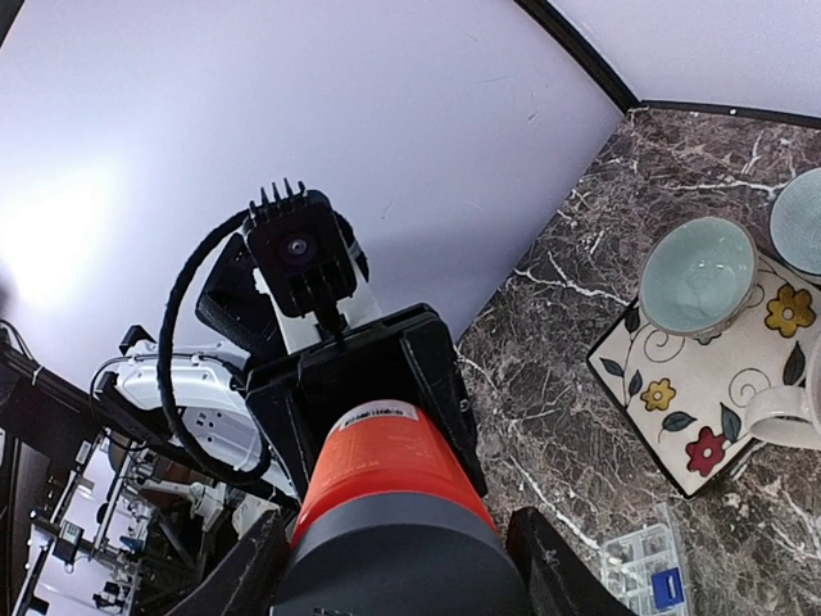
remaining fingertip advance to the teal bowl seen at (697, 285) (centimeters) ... 26
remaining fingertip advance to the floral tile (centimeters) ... 21
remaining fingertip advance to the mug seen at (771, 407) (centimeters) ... 8
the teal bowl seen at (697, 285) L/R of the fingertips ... right
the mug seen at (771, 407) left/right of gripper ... right
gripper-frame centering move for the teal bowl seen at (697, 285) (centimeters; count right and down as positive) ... [28, 4]
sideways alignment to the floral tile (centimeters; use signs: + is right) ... 26
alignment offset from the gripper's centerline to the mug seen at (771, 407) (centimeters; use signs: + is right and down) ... [20, 4]
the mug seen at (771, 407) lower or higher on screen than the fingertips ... higher
